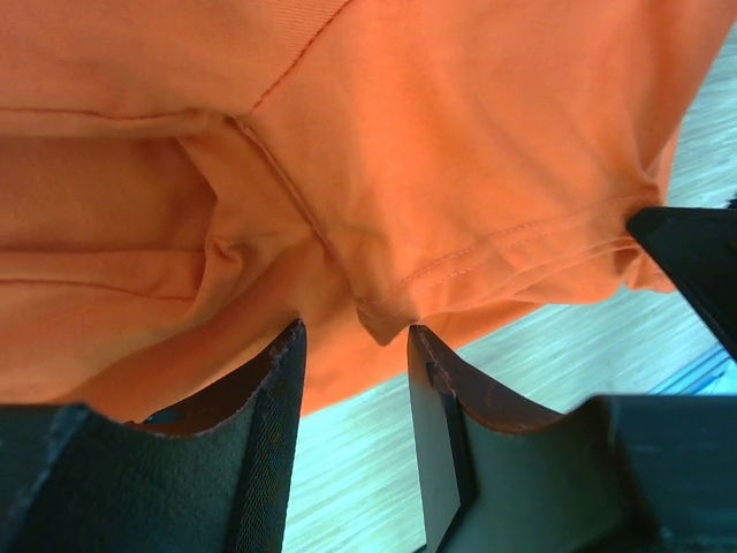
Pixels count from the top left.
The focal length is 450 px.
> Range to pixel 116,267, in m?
0.107 m.
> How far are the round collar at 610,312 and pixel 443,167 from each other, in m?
Can't see any round collar.
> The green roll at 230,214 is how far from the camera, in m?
No green roll in this image.
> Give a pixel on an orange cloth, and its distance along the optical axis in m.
461,151, 0.143 m
